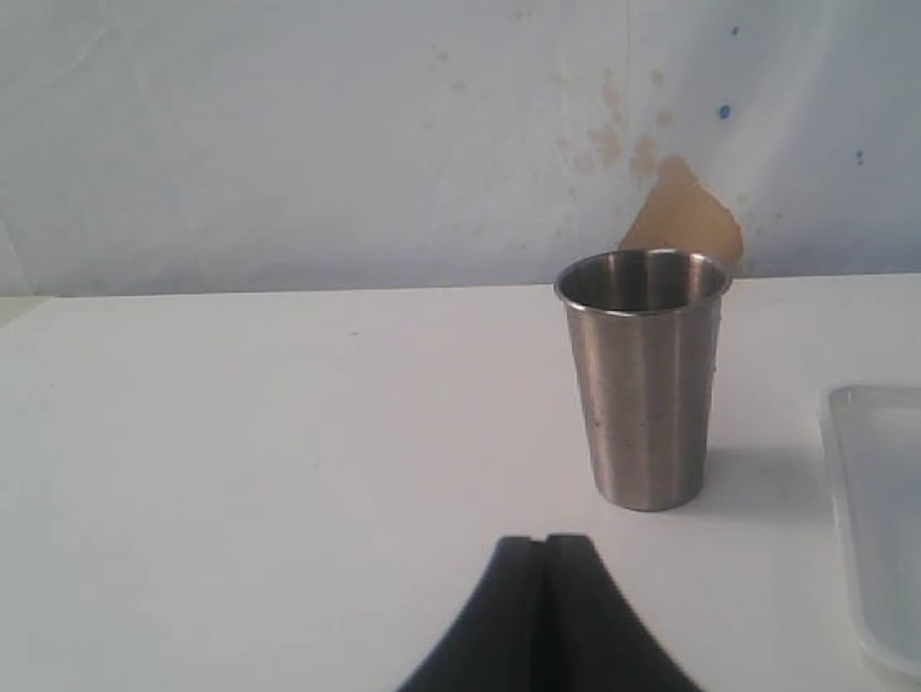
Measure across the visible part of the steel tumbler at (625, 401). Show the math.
True size: about 13.4 cm
Opposite edges: (611, 501), (647, 249)
Apparent size = sqrt((647 - 611)^2 + (501 - 249)^2) = 255 px
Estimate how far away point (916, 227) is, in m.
0.705
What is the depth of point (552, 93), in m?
0.692
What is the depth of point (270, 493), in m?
0.477
